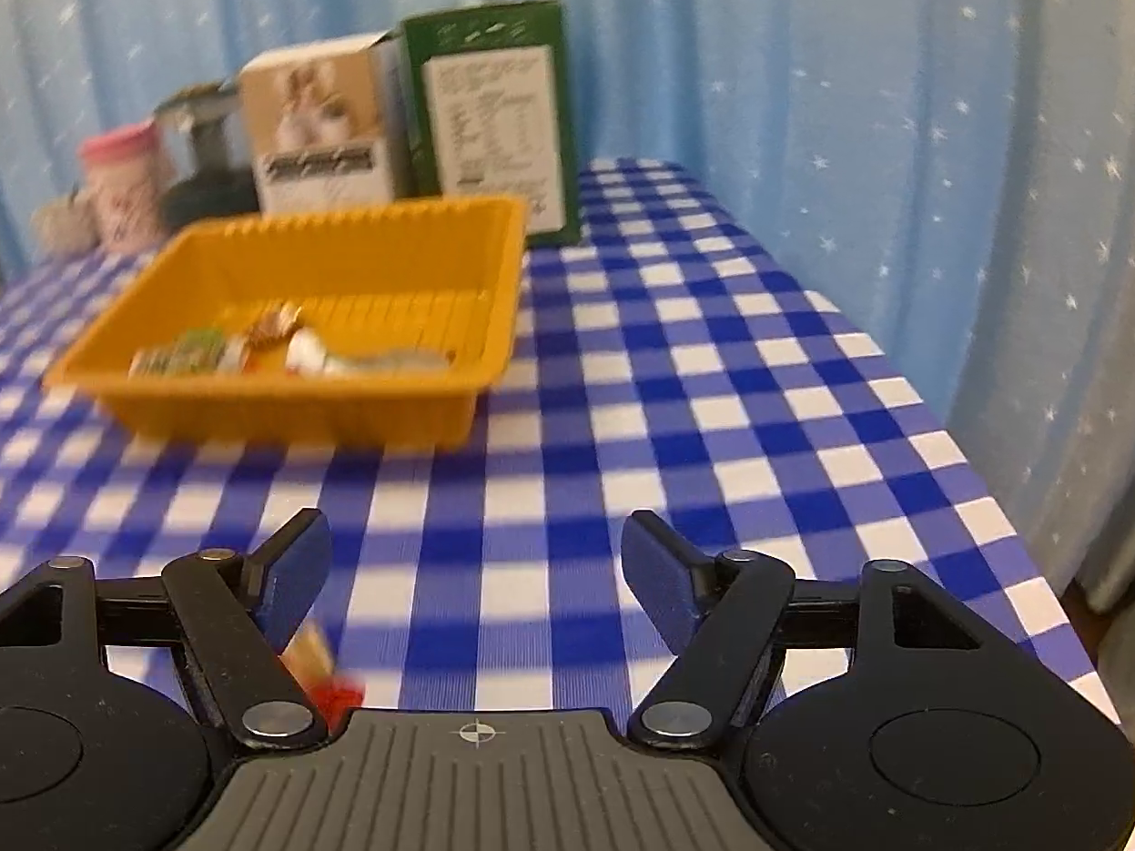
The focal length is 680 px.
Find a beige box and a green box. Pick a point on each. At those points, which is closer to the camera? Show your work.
Beige box: pixel (323, 109), depth ≈ 58.1 cm
Green box: pixel (485, 68), depth ≈ 48.5 cm
Depths: 48.5 < 58.1
Closer: green box
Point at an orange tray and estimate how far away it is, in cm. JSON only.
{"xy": [430, 269], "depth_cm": 48.3}
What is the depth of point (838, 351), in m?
0.387
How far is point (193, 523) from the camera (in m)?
0.322
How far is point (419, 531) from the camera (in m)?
0.306
